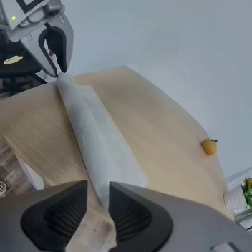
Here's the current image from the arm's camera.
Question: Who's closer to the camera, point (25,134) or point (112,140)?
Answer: Between point (25,134) and point (112,140), the one that comes first in depth is point (25,134).

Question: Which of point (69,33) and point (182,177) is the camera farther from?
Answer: Of the two, point (69,33) and point (182,177), the farther is point (182,177).

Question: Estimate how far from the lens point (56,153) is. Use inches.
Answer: Seen from the camera, point (56,153) lies at a depth of 5.2 in.

